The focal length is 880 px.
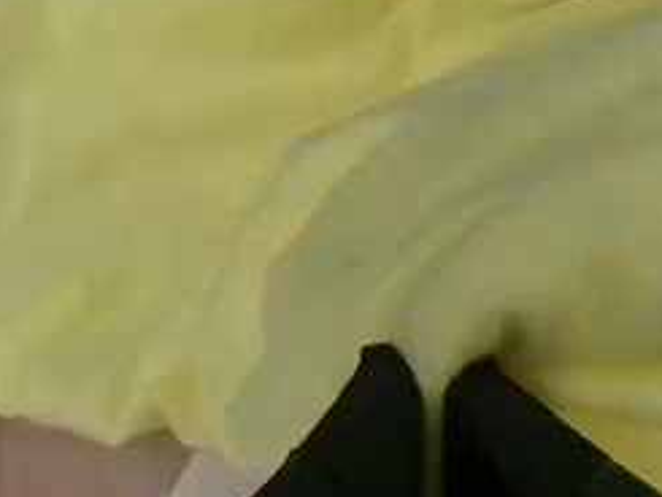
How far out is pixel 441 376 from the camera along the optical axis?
0.096 meters

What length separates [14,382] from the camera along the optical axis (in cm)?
28.7

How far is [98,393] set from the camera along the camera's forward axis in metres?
0.280

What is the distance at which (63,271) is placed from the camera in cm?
28.9

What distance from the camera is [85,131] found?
0.297 m

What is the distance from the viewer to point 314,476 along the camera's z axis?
0.071m

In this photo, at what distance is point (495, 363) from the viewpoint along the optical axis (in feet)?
0.363

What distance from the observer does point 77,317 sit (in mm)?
285

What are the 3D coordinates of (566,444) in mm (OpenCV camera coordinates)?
(21, 17, 78)

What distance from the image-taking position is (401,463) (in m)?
0.075

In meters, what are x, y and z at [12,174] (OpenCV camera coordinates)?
(-0.109, -0.026, 0.301)
